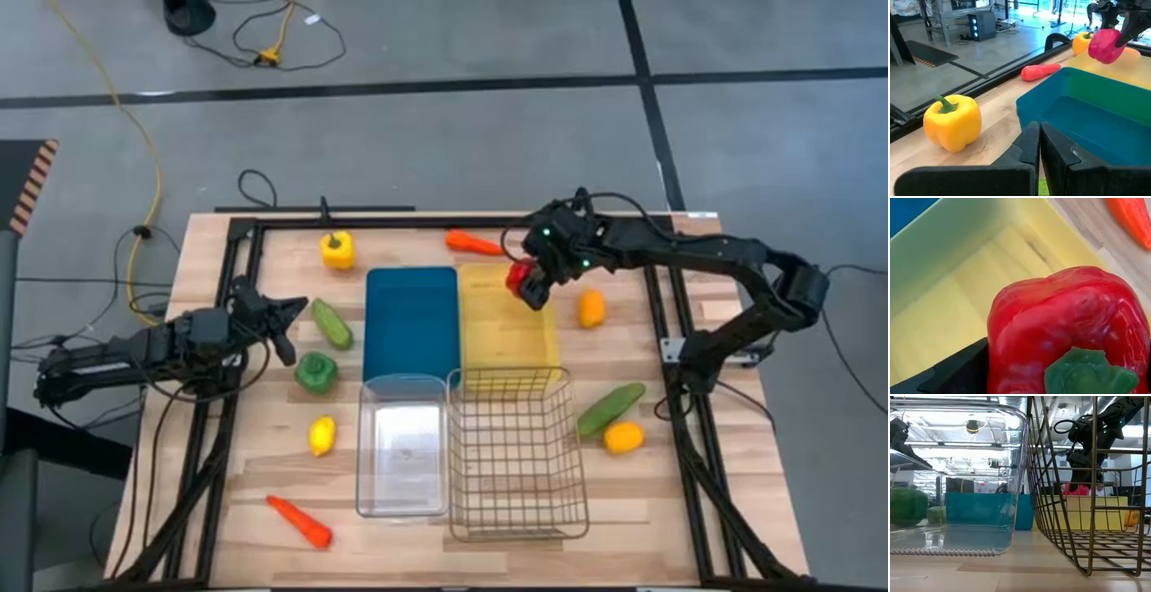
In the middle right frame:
> How far do the arm's fingertips sit from the red bell pepper at [1068, 348]? Use a full sentence.
Distance from the claw tips to the red bell pepper at [1068, 348] is estimated at 0.031 metres.
